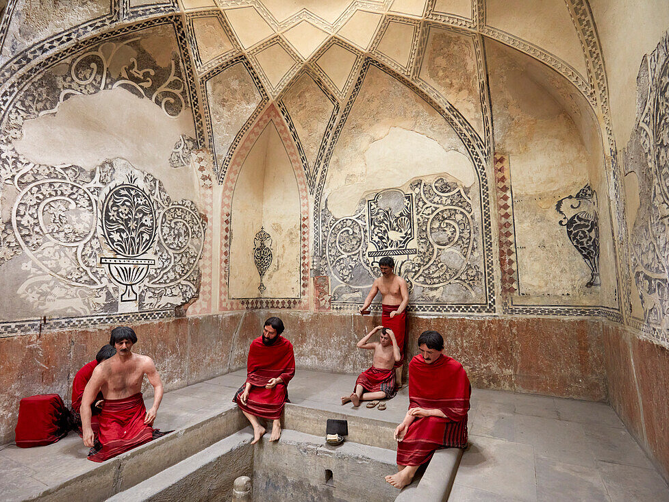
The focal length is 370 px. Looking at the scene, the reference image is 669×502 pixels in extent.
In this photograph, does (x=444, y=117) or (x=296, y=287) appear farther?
(x=296, y=287)

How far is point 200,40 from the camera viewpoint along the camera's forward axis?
4.68 m

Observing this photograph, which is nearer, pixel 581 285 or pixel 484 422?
pixel 484 422

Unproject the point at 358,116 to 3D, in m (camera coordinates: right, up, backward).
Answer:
(0.37, 2.10, -5.72)

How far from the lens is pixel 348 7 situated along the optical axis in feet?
15.5

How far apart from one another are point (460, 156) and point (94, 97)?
454 centimetres

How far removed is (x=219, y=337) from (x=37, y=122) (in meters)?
3.40

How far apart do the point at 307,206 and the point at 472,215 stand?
8.45 ft

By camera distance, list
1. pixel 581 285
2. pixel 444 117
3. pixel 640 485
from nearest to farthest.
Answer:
pixel 640 485, pixel 581 285, pixel 444 117

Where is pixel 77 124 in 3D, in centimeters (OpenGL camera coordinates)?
(-277, 136, -388)

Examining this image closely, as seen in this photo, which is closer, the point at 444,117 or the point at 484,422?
the point at 484,422

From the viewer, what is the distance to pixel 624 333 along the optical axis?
127 inches

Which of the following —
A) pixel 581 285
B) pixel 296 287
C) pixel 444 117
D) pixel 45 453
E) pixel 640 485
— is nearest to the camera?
pixel 640 485

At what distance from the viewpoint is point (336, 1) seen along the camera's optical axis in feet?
15.5

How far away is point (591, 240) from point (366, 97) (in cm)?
355

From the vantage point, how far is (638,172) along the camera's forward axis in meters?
2.69

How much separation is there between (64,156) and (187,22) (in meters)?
2.19

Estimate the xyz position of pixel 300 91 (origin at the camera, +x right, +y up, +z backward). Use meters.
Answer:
(-0.54, 2.47, -5.67)

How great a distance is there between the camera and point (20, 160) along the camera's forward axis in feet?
11.2

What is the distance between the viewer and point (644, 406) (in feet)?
9.11

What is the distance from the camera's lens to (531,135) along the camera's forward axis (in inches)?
183

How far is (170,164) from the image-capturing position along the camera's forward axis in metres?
4.92

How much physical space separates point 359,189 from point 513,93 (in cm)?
238
